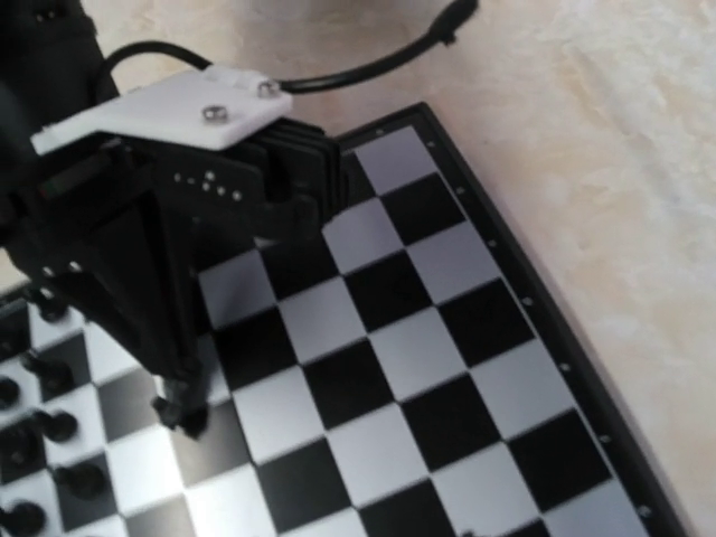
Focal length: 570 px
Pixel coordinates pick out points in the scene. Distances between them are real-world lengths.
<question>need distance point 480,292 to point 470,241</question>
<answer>1.0in</answer>
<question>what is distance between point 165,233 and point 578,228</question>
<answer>7.4in</answer>
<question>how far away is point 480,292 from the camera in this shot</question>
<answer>9.5in</answer>
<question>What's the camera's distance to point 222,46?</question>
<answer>14.6in</answer>
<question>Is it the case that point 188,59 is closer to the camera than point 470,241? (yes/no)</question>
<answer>yes</answer>
